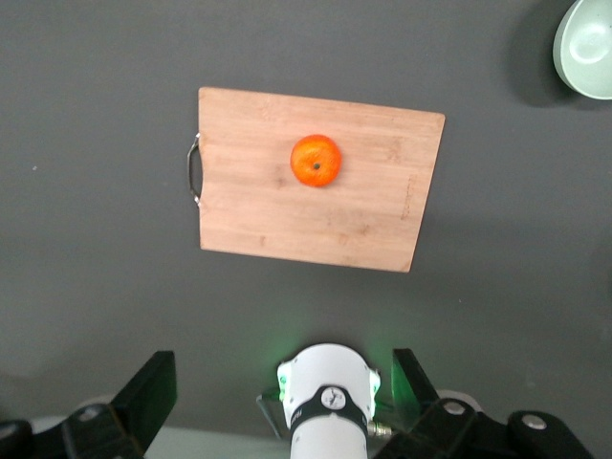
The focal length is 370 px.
Locate the board and estimate the distance from the camera (metres).
=> (259, 206), 0.55 m
Where in the image do you see the orange, and how far from the camera (in metres)?
=> (316, 161), 0.46 m
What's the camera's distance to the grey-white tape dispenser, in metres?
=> not in this picture
